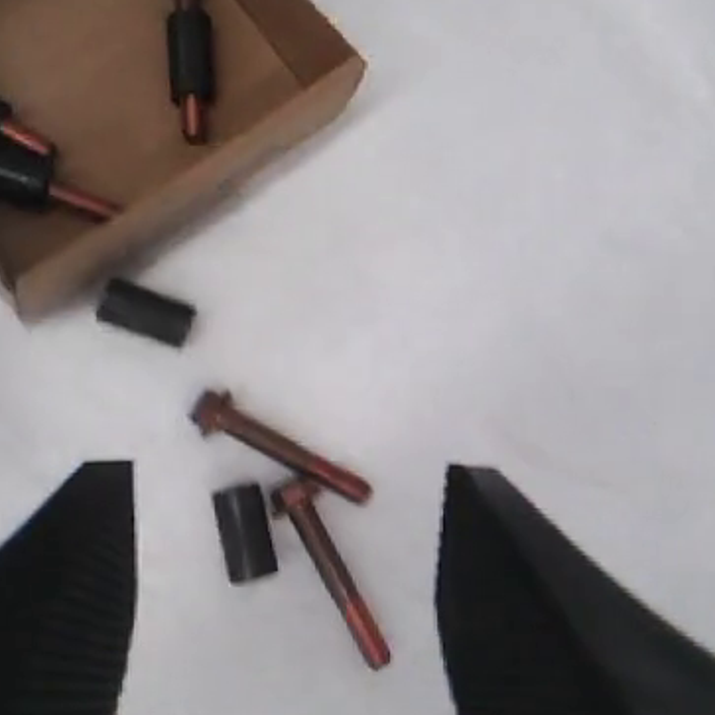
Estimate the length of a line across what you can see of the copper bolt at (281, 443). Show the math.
True size ≈ 7.0 cm
Edges: (195, 404), (367, 482)
Size in the image = √((367 - 195)² + (482 - 404)²) = 189 px
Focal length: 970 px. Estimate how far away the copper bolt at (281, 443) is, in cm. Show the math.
Depth = focal length × true size / size in the image = 970 × 7.0 / 189 = 35.9 cm
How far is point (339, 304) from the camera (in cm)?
37.4
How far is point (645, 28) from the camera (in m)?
0.43
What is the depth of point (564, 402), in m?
0.38
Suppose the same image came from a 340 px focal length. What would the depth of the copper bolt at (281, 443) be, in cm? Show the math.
Depth = focal length × true size / size in the image = 340 × 7.0 / 189 = 12.6 cm
